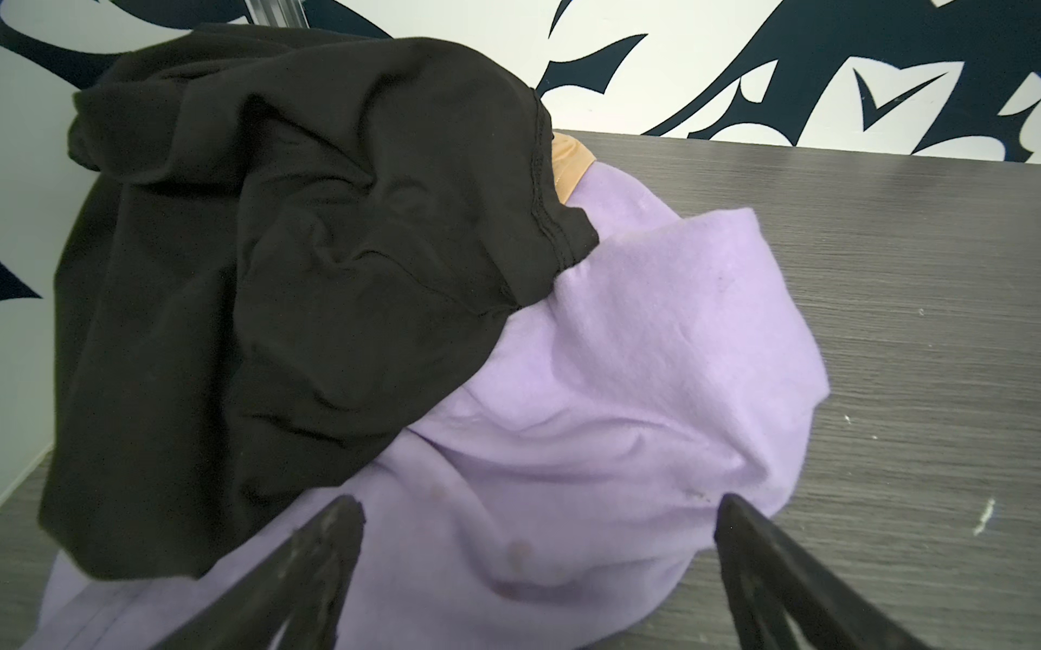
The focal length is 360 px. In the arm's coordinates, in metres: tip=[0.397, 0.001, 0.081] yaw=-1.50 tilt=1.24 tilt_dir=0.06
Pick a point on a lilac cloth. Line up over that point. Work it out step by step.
Lilac cloth: at (540, 499)
Spot straight below the gripper: (526, 579)
Error right in the image ~ 0.006 m
Error up in the image ~ 0.025 m
Image right, in the arm's axes = (cos(yaw), sin(yaw)) = (cos(-1.50), sin(-1.50)) = (0.071, -0.997)
Image up, in the arm's axes = (-sin(yaw), cos(yaw)) = (0.997, 0.071)
Move = error right * image right + error up * image up = 0.006 * (0.071, -0.997) + 0.025 * (0.997, 0.071) = (0.025, -0.004) m
Target = tip + move = (0.397, 0.001) + (0.025, -0.004) = (0.422, -0.003) m
Length of the move = sqrt(0.025**2 + (-0.004)**2) = 0.025 m
Lined up already (within 0.02 m)? 0.025 >= 0.02, so no
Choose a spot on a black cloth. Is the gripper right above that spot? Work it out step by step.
Black cloth: at (320, 228)
Spot straight below the gripper: (526, 579)
Error right in the image ~ -0.101 m
Error up in the image ~ 0.121 m
Image right, in the arm's axes = (cos(yaw), sin(yaw)) = (cos(-1.50), sin(-1.50)) = (0.071, -0.997)
Image up, in the arm's axes = (-sin(yaw), cos(yaw)) = (0.997, 0.071)
Move = error right * image right + error up * image up = -0.101 * (0.071, -0.997) + 0.121 * (0.997, 0.071) = (0.113, 0.109) m
Target = tip + move = (0.397, 0.001) + (0.113, 0.109) = (0.510, 0.110) m
Length of the move = sqrt(0.113**2 + 0.109**2) = 0.157 m
Lined up (within 0.02 m)? 0.157 >= 0.02, so no
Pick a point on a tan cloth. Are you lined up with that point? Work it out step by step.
Tan cloth: at (572, 158)
Spot straight below the gripper: (526, 579)
Error right in the image ~ 0.031 m
Error up in the image ~ 0.216 m
Image right, in the arm's axes = (cos(yaw), sin(yaw)) = (cos(-1.50), sin(-1.50)) = (0.071, -0.997)
Image up, in the arm's axes = (-sin(yaw), cos(yaw)) = (0.997, 0.071)
Move = error right * image right + error up * image up = 0.031 * (0.071, -0.997) + 0.216 * (0.997, 0.071) = (0.218, -0.016) m
Target = tip + move = (0.397, 0.001) + (0.218, -0.016) = (0.615, -0.015) m
Length of the move = sqrt(0.218**2 + (-0.016)**2) = 0.219 m
Lined up (within 0.02 m)? 0.219 >= 0.02, so no
